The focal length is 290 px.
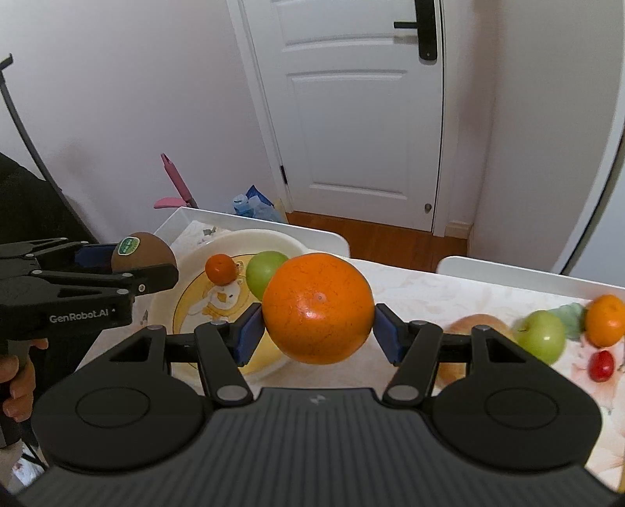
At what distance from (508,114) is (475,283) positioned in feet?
2.06

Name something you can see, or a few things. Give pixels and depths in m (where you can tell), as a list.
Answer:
- white bowl (291, 243): 0.329 m
- small tangerine (220, 268): 0.317 m
- green apple (265, 273)
- big orange (317, 308): 0.116 m
- red cherry tomato (601, 365)

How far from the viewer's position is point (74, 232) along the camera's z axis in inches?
18.57

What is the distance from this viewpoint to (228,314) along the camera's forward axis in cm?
30.2

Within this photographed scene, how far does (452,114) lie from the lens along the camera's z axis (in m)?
0.92

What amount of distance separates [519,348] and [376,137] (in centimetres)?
116.4

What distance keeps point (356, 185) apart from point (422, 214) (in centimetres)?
34.0

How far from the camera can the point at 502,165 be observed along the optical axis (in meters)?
0.70

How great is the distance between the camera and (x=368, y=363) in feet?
0.81

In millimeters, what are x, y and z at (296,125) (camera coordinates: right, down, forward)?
(-88, -507, 1225)

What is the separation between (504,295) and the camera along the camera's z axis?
26.2cm

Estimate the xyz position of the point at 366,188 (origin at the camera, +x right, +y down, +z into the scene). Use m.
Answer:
(0.234, -0.236, 1.333)

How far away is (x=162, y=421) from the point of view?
4.3 cm

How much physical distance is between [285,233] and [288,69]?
38.50 inches

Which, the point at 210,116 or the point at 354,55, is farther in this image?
the point at 210,116

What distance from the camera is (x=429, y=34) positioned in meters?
0.73

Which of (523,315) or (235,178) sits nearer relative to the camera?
(523,315)

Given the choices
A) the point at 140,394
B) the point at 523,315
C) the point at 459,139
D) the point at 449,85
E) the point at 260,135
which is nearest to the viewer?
the point at 140,394
